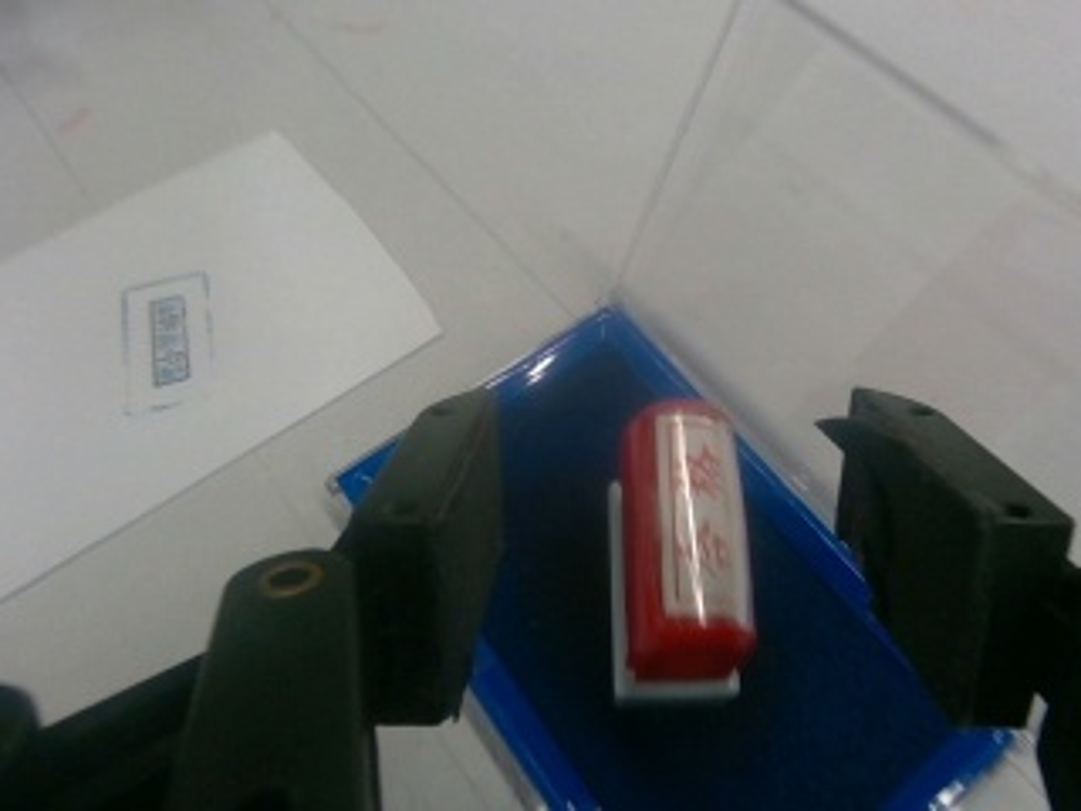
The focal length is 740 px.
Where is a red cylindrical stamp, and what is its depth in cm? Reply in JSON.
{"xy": [684, 525], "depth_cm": 13.7}
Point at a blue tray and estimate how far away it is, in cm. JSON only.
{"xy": [832, 734], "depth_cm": 14.7}
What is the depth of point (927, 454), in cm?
8.2
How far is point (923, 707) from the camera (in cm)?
14.9
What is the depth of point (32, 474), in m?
0.19
